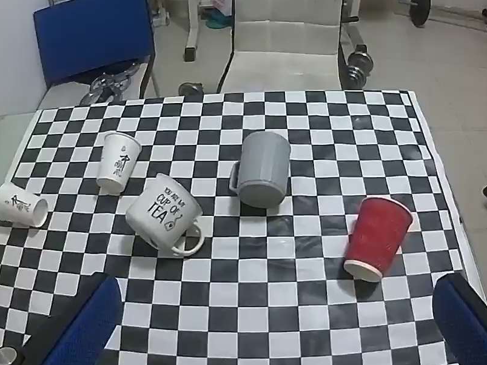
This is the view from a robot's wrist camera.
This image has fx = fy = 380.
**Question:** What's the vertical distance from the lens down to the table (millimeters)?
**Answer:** Around 546 millimetres.

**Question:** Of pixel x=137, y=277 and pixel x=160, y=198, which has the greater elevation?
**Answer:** Pixel x=160, y=198.

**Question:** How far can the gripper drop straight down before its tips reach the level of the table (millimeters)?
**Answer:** Around 422 millimetres.

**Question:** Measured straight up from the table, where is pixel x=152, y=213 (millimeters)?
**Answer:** Around 87 millimetres.

